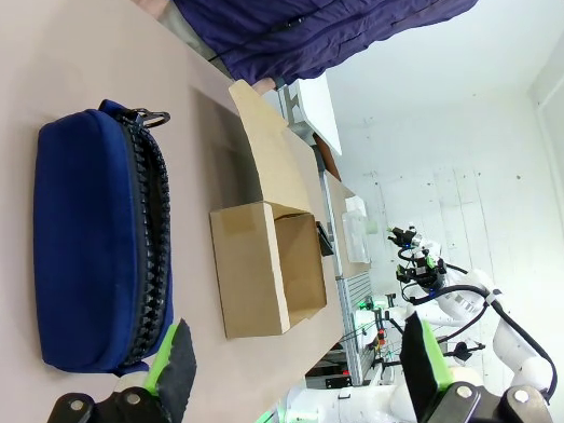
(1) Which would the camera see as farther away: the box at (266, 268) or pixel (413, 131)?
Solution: Pixel (413, 131).
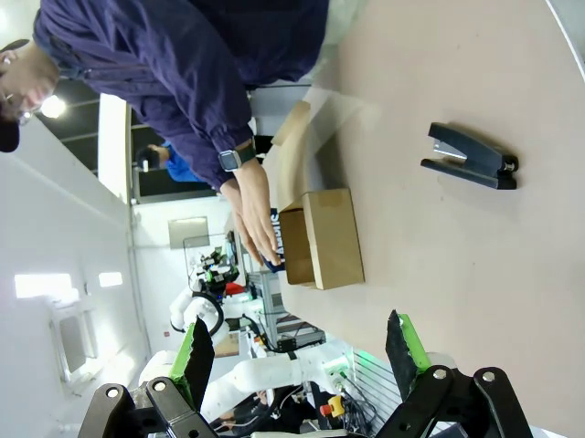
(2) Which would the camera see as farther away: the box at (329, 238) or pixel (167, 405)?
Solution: The box at (329, 238).
